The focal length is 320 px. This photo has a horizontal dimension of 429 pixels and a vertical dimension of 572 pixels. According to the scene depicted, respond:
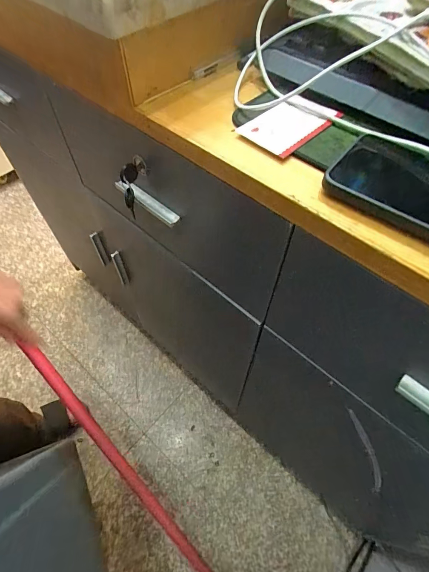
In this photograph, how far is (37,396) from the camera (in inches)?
39.05

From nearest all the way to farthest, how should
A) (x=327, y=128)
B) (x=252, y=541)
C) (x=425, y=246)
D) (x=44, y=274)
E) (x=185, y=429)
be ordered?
(x=425, y=246), (x=327, y=128), (x=252, y=541), (x=185, y=429), (x=44, y=274)

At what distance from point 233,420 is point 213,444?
3.47 inches

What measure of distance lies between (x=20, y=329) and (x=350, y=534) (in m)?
0.921

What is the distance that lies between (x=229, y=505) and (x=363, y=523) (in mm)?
344

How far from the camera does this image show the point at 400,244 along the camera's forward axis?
21.5cm

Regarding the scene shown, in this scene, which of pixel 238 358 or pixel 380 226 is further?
pixel 238 358

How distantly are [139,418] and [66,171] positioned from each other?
0.718 metres

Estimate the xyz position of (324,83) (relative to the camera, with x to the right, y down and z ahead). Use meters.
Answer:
(0.110, -0.203, 0.320)

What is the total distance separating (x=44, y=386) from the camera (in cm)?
101.3

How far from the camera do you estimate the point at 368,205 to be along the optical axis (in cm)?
22.6

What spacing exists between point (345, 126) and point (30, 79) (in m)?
0.421

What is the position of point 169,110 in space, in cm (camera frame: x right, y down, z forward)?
(-4.2, -16.5, 30.2)

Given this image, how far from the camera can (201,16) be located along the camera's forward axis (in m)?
0.306

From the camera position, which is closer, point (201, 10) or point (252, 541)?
point (201, 10)

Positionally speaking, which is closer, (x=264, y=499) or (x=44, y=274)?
(x=264, y=499)

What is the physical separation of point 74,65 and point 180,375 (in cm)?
87.2

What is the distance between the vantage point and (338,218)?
0.231 metres

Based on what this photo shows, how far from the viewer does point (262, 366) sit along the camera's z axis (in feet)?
3.105

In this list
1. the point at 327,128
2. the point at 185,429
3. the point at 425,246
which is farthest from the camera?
the point at 185,429

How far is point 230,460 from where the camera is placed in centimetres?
90.2

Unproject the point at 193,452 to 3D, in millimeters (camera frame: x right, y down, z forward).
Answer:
(-59, 474, 912)

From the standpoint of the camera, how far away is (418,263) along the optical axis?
208mm
